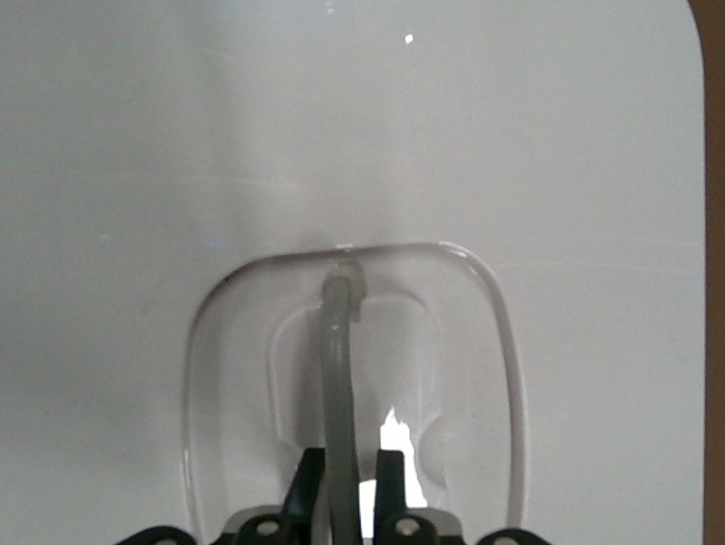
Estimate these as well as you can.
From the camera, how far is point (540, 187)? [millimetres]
approx. 174 mm
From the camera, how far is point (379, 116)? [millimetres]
approx. 166 mm
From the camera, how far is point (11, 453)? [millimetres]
approx. 163 mm
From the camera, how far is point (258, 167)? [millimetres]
approx. 165 mm
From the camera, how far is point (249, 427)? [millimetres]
approx. 174 mm
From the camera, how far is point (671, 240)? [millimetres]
approx. 182 mm
